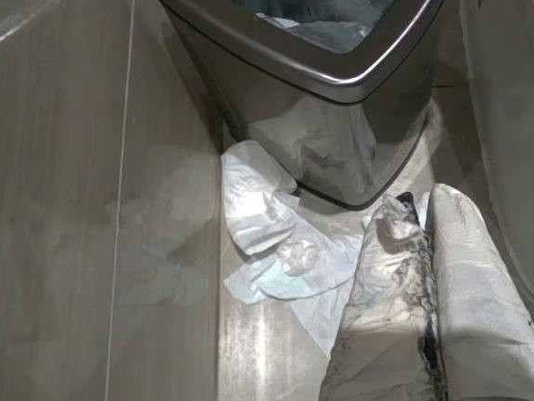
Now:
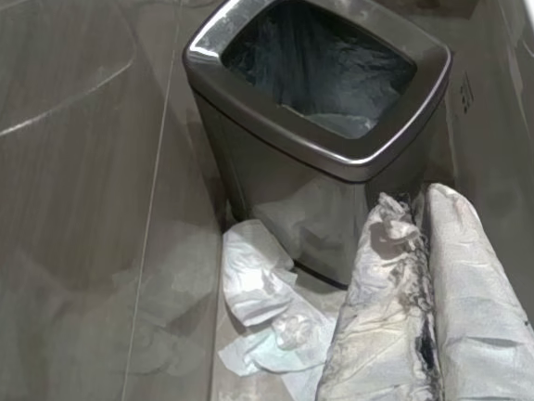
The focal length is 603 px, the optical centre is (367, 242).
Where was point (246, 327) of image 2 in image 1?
[249, 255]
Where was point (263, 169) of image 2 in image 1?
[250, 88]
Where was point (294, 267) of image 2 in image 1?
[297, 189]
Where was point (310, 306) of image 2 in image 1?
[315, 230]
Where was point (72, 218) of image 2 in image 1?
[18, 173]
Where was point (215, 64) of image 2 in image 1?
out of view
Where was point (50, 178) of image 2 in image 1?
out of view
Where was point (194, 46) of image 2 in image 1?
out of view
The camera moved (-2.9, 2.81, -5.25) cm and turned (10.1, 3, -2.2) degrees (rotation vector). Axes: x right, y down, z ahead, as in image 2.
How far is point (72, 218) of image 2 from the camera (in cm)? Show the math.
In image 1: (18, 173)
Lens distortion: small
Corrected for the turn = (18, 173) rotated by (-10.1, -3, 2.2) degrees = (-22, 265)
Shift in x = -22 - 72 = -94 px
Pixels from centre = -22 - 367 = -389 px
Depth = (focal length · move right - pixels from centre · move ahead) / shift = (603 · (-2.9) - (-389) · (-5.25)) / (-94) = (-1748.7 - 2042.25) / (-94) = -3790.95 / (-94) = 40.3 cm
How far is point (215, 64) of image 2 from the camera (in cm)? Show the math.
In image 1: out of view, so can't triangulate
Depth by eye ≈ 60.6 cm
